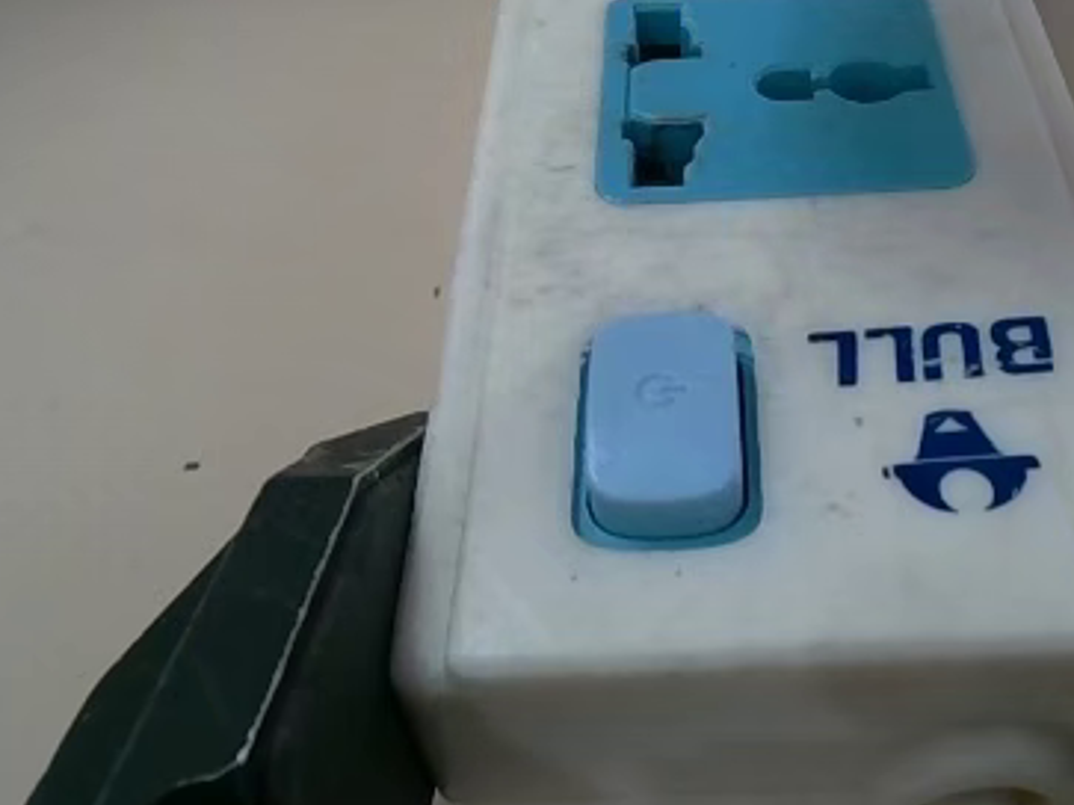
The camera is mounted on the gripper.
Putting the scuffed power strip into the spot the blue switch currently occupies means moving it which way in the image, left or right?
Left
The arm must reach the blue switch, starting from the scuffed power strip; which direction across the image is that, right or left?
Left
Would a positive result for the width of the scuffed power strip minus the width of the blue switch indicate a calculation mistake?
No
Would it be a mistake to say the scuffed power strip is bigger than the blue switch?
No
